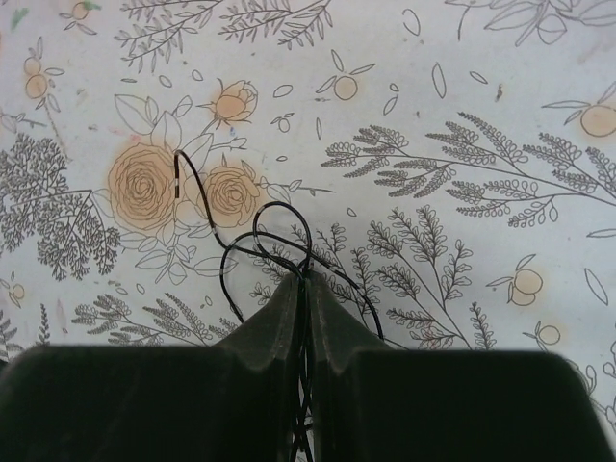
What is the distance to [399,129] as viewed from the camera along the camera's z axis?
143 mm

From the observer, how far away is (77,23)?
0.572 ft

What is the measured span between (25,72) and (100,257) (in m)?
0.098

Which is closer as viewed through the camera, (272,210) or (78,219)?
(272,210)

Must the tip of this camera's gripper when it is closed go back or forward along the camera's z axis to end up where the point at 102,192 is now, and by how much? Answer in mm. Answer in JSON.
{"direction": "forward", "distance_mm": 26}

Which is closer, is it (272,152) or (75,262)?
(272,152)

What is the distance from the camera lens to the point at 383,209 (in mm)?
146

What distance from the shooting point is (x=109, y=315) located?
177 mm

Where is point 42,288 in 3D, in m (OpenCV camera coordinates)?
(-0.131, 0.026, 0.185)

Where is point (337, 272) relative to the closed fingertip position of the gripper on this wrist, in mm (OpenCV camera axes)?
(13, -4, 2)

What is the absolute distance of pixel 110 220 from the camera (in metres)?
0.174

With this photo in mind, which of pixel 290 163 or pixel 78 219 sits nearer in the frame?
pixel 290 163

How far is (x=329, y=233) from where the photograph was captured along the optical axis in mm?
151

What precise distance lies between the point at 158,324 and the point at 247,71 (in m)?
0.117

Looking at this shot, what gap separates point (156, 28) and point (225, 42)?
35 millimetres

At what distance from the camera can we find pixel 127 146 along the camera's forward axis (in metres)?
0.171

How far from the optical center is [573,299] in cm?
13.2

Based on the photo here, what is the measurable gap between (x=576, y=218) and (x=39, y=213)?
231mm

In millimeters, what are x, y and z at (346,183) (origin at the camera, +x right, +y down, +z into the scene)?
(15, -20, 148)

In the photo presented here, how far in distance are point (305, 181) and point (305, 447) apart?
106 mm

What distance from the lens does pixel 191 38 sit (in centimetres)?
16.1

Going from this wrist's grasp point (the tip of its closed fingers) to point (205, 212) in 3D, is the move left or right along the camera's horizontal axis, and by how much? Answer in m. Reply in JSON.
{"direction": "left", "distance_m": 0.043}

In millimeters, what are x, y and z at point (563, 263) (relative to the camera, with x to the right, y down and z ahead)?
(90, 10, 132)

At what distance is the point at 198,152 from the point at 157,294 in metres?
0.066

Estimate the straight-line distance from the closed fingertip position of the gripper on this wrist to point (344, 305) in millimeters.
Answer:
18
